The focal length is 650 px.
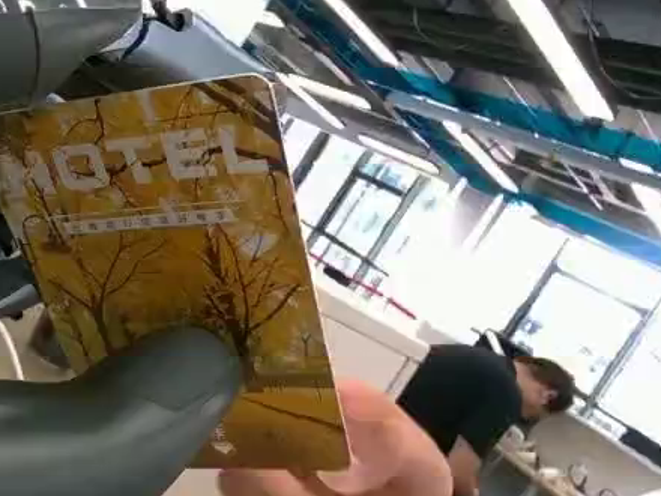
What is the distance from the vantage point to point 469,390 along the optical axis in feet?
6.351

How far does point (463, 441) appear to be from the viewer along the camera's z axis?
194.1cm

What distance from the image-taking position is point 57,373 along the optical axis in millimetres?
655

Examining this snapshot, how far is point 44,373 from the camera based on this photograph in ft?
2.102

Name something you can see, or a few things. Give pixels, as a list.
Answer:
- hotel card (169, 265)
